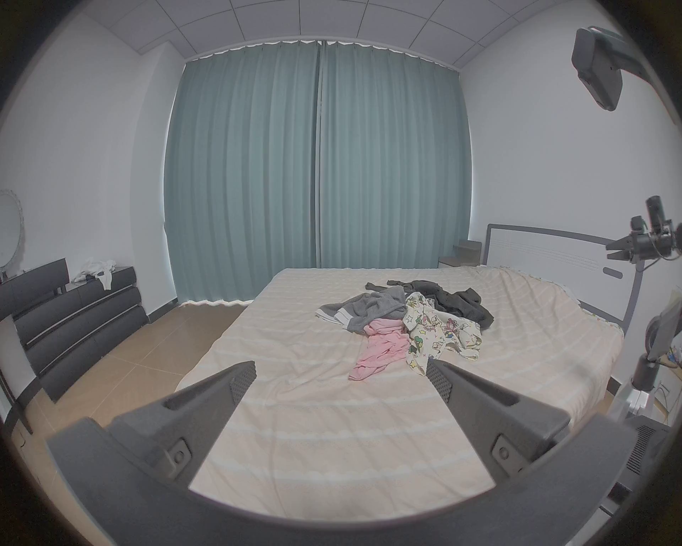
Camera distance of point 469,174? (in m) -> It's 1.654m away.
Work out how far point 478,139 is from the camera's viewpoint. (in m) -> I'd say 1.425m.
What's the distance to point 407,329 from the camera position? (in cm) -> Point 407,329 sits about 53.9cm away.
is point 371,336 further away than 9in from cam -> Yes
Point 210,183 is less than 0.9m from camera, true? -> No
